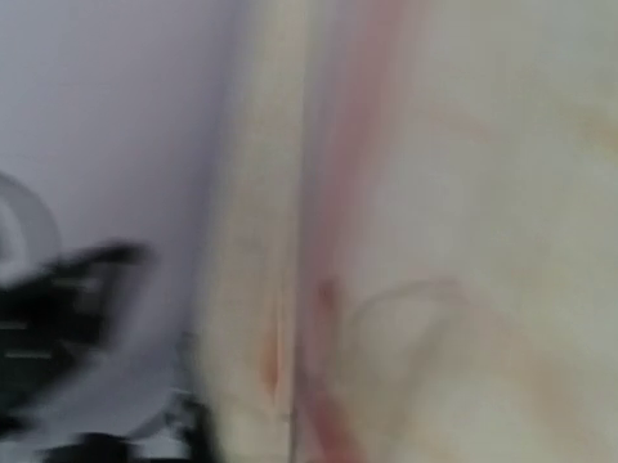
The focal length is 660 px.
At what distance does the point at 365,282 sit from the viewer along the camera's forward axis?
0.341 m

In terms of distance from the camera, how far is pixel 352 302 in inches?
13.93

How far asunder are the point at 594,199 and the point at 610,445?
2.89 inches

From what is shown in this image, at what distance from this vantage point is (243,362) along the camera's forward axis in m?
0.541

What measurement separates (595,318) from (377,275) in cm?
14.9

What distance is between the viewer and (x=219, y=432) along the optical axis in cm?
60.4

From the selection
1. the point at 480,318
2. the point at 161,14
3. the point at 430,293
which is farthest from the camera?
the point at 161,14

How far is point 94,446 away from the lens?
554 millimetres

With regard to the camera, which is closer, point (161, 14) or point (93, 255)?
point (93, 255)

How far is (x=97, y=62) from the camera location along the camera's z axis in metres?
0.633

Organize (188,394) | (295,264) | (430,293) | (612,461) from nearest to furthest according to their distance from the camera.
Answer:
(612,461) → (430,293) → (295,264) → (188,394)

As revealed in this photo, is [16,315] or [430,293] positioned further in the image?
[16,315]

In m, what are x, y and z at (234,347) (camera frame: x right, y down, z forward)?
(-0.065, 0.103, 0.575)

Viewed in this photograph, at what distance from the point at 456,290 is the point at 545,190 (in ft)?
0.201

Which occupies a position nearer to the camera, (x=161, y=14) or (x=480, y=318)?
(x=480, y=318)

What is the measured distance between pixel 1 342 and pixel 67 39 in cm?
38.2

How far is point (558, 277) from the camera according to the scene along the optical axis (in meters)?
0.206

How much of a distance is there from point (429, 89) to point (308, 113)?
16.2 centimetres

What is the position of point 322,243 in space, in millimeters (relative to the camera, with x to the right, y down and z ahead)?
(8, 7, 402)

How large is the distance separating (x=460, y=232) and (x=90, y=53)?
1.619 ft

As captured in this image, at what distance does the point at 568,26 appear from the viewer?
0.213m

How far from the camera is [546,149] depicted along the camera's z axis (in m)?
0.219

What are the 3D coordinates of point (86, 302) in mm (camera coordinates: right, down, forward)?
(-124, 40, 354)
